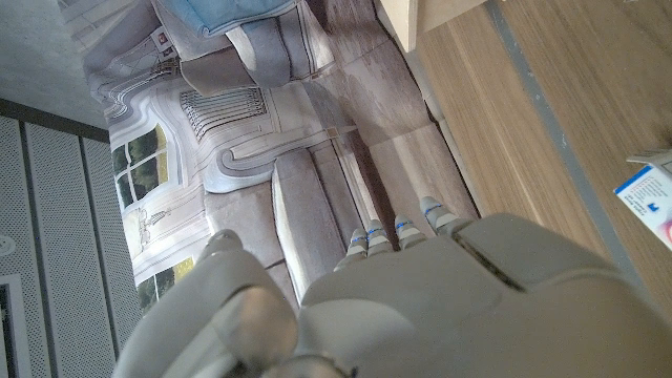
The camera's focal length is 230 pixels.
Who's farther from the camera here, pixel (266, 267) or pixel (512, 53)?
pixel (266, 267)
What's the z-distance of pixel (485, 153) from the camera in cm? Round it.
Around 40 cm.
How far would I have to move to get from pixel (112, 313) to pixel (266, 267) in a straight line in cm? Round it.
Straight line: 111 cm.
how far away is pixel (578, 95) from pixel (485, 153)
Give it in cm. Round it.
Somewhere around 20 cm.
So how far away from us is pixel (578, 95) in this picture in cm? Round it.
The depth is 20 cm.
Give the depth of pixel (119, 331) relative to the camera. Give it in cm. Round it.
Somewhere near 105 cm.
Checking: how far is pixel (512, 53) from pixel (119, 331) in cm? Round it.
Roughly 158 cm.
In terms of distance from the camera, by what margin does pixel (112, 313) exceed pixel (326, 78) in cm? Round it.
46 cm farther.
